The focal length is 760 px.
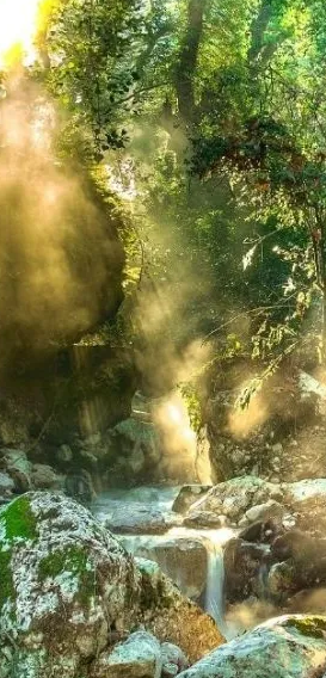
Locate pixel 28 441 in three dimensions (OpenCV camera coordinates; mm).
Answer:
(-3259, 2466, 18214)

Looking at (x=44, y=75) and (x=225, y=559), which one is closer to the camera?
(x=225, y=559)

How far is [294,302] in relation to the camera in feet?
53.6

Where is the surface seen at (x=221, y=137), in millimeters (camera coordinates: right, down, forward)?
(737, -2545, 9822)

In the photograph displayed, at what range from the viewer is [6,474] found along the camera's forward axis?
50.6 ft

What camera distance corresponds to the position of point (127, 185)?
1911 cm

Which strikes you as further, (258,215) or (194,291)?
(194,291)

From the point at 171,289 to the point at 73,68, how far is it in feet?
21.5

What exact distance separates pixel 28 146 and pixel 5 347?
4.79 meters

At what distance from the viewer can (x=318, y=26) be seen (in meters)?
19.3

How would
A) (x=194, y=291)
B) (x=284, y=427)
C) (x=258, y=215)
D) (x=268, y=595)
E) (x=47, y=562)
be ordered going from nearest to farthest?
1. (x=47, y=562)
2. (x=268, y=595)
3. (x=258, y=215)
4. (x=284, y=427)
5. (x=194, y=291)

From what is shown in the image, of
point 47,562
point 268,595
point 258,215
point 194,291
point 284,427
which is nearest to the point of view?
point 47,562

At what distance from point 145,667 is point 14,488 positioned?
10.2m

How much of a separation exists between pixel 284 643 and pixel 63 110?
11.6 metres

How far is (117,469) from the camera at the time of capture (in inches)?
810

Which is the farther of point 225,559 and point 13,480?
point 13,480

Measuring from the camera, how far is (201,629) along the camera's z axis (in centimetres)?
682

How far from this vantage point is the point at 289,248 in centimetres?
1574

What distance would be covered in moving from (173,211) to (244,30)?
18.7 ft

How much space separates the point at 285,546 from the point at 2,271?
8669 mm

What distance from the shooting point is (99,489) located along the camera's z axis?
1902cm

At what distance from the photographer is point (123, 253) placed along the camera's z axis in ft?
53.1

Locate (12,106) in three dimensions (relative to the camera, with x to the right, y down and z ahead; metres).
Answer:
(-2.84, -4.37, 14.47)
